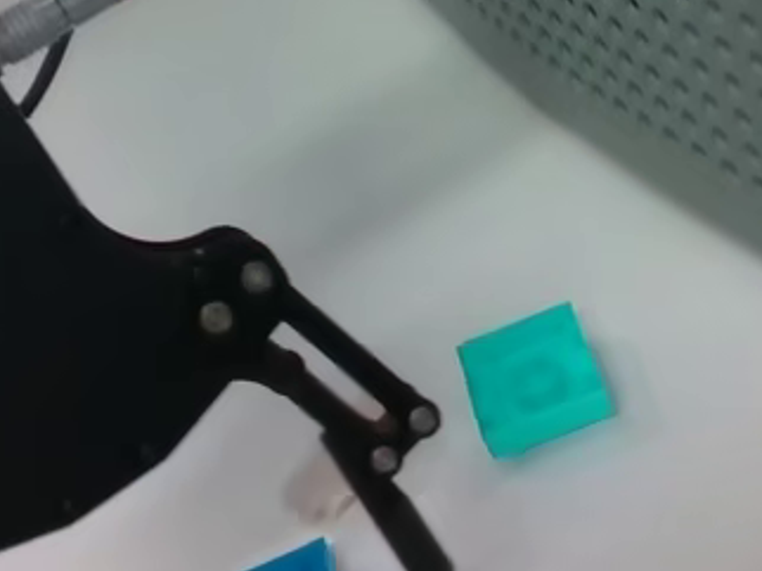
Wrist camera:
the teal block at column 538, row 380 span across: 33 mm
